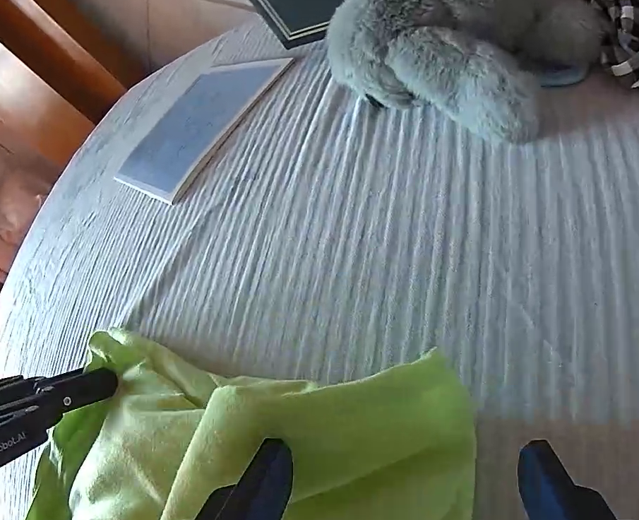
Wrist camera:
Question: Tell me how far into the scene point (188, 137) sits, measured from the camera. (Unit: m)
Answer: 0.381

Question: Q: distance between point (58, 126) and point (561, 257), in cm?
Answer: 104.7

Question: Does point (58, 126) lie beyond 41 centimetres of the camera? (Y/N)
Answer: Y

